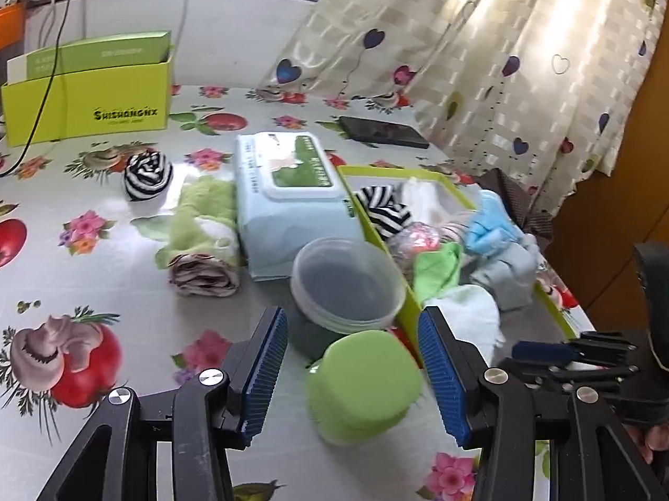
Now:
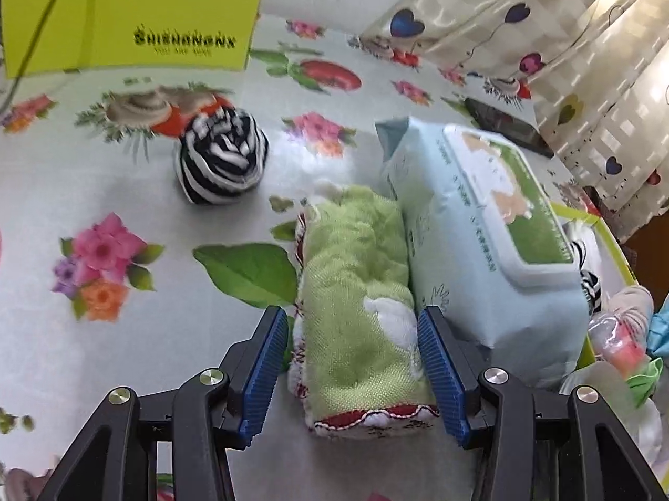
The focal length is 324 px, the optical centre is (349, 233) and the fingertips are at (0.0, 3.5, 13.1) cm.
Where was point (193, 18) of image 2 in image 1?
[128, 100]
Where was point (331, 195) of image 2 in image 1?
[192, 181]
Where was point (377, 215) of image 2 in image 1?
[213, 186]
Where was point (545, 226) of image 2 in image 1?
[308, 170]
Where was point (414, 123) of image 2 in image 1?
[237, 138]
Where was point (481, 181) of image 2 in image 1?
[264, 156]
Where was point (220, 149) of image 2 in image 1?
[143, 171]
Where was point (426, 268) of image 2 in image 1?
[239, 208]
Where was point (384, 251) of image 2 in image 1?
[216, 203]
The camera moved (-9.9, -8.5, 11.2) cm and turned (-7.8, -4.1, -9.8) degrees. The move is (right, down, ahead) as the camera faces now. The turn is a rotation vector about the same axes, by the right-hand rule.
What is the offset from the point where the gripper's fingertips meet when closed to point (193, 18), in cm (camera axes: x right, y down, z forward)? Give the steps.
In image 1: (128, 100)
Lens distortion: too large to triangulate
Estimated depth: about 20.0 cm
Right of the camera: about -12.8 cm
Down from the camera: about -17.7 cm
Offset = (right, down, depth) - fingertips = (-12.8, -17.7, 20.0) - (0.0, 3.5, 13.1) = (-12.8, -21.2, 6.9) cm
Would closing now pinch that exact spot? no
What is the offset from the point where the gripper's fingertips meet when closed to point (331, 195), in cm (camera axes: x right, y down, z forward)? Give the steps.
In image 1: (192, 181)
Lens distortion: too large to triangulate
Estimated depth: about 14.5 cm
Right of the camera = (x - centre x) * depth / focal length = (331 - 349) * 14.5 / 324 = -0.8 cm
Down from the camera = (y - centre y) * depth / focal length = (195 - 233) * 14.5 / 324 = -1.7 cm
Offset = (right, down, depth) - fingertips = (-0.8, -1.7, 14.5) - (0.0, 3.5, 13.1) = (-0.8, -5.2, 1.4) cm
Would closing now pinch that exact spot? no
